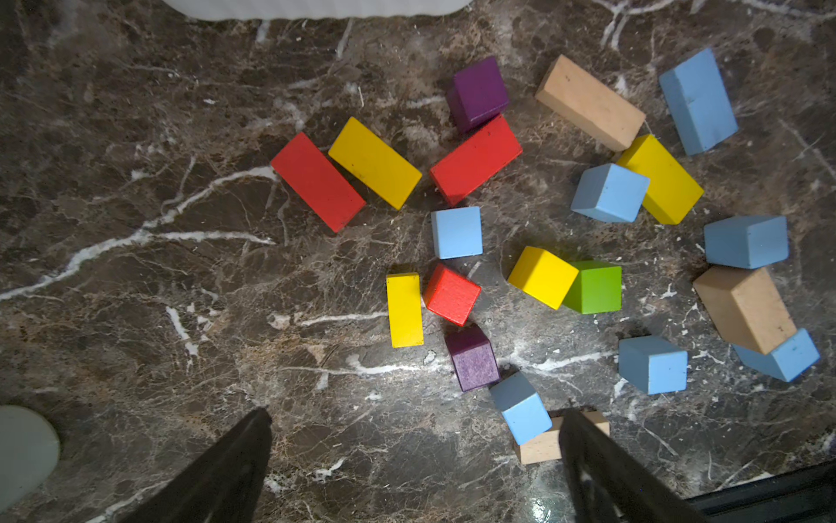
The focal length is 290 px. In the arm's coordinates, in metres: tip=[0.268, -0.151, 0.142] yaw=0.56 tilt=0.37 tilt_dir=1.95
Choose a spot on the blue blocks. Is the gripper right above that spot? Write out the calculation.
Blue blocks: at (456, 232)
Going straight down, the gripper lands at: (404, 316)
Offset right in the picture ~ 0.034 m
Offset up in the picture ~ 0.058 m
Picture right, in the arm's axes = (cos(yaw), sin(yaw)) = (cos(0.56), sin(0.56)) = (0.847, 0.531)
Picture up, in the arm's axes = (-sin(yaw), cos(yaw)) = (-0.531, 0.847)
Move = offset right * picture right + offset up * picture up = 0.034 * (0.847, 0.531) + 0.058 * (-0.531, 0.847) = (-0.002, 0.067) m
New position = tip + move = (0.268, -0.151) + (-0.002, 0.067) = (0.266, -0.084) m
Length of the move = sqrt((-0.002)**2 + 0.067**2) = 0.067 m
Lined up (within 0.02 m)? 0.067 >= 0.02, so no
